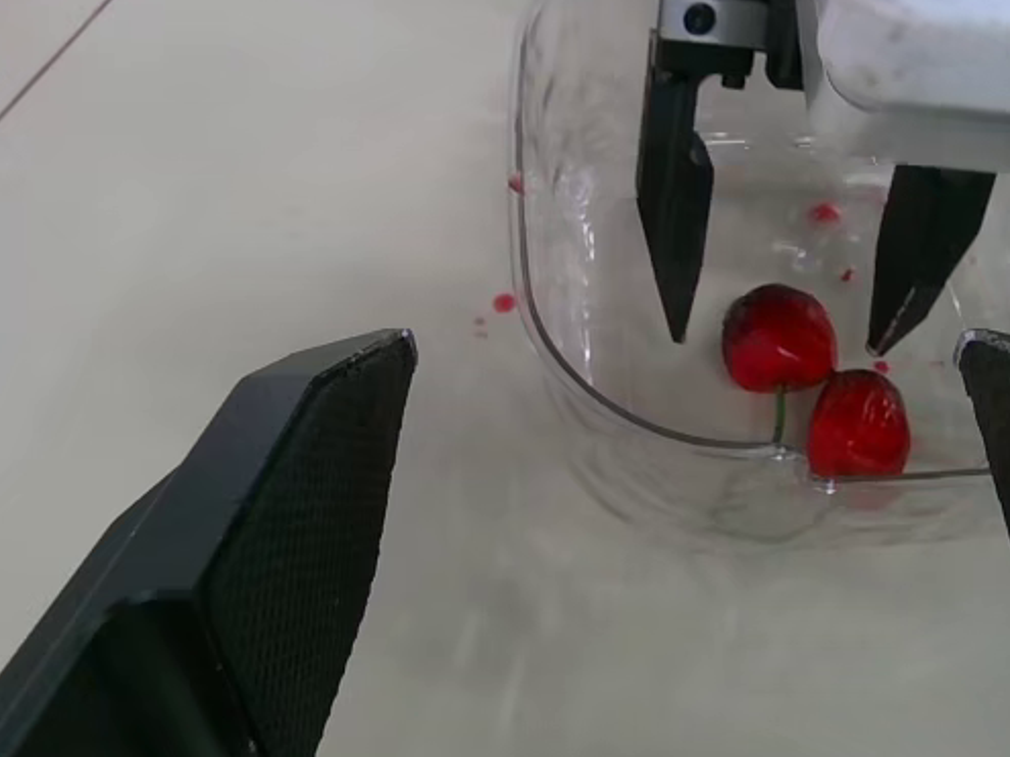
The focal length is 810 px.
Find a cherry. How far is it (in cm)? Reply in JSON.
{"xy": [780, 337], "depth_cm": 21.1}
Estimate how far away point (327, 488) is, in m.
0.07
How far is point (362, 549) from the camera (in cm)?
8.0
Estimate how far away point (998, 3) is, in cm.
8.9
